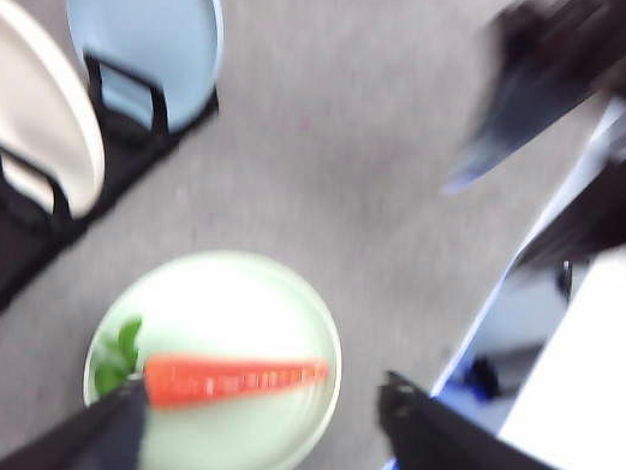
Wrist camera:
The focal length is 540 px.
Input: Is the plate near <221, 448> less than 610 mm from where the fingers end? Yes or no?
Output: Yes.
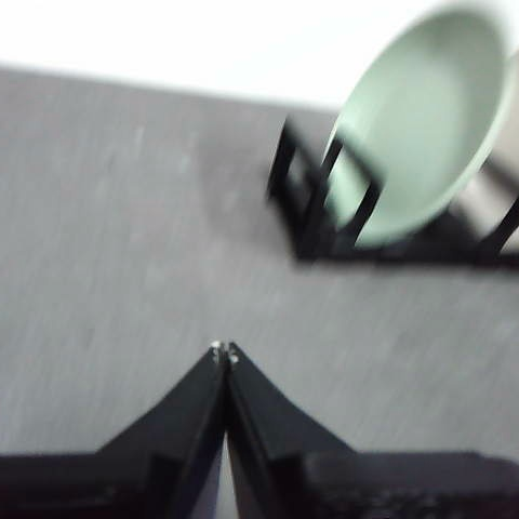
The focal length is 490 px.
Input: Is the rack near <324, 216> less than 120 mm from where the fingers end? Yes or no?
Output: No.
